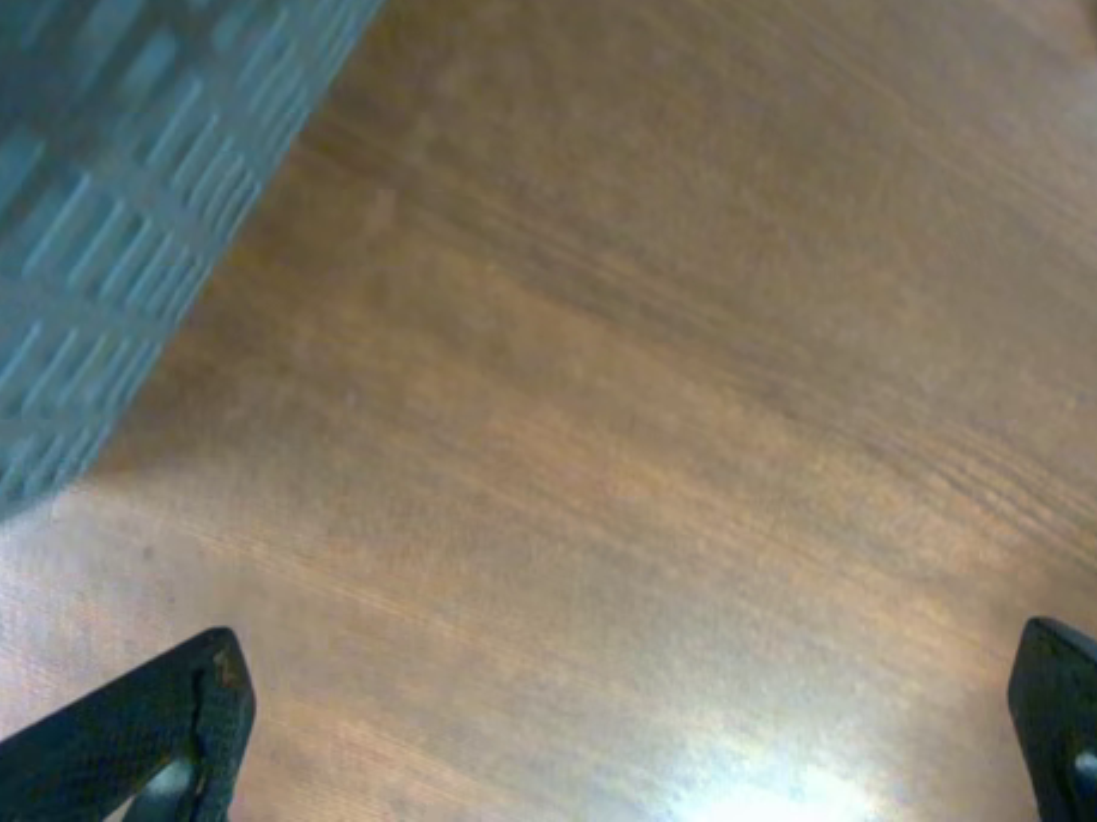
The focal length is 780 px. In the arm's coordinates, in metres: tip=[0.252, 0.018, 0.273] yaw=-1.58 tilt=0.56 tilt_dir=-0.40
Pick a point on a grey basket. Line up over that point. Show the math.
Grey basket: pixel (94, 89)
Where the gripper would land: (493, 496)
Offset right in the image: about -0.095 m
Offset up in the image: about 0.097 m
Image right, in the arm's axes = (cos(yaw), sin(yaw)) = (cos(-1.58), sin(-1.58)) = (-0.009, -1.000)
Image up, in the arm's axes = (-sin(yaw), cos(yaw)) = (1.000, -0.009)
Move = offset right * image right + offset up * image up = -0.095 * (-0.009, -1.000) + 0.097 * (1.000, -0.009) = (0.098, 0.094) m
Target = tip + move = (0.252, 0.018) + (0.098, 0.094) = (0.350, 0.112) m
Distance to move = sqrt(0.098^2 + 0.094^2) = 0.136 m
Already lined up (within 0.02 m)? 0.136 >= 0.02, so no
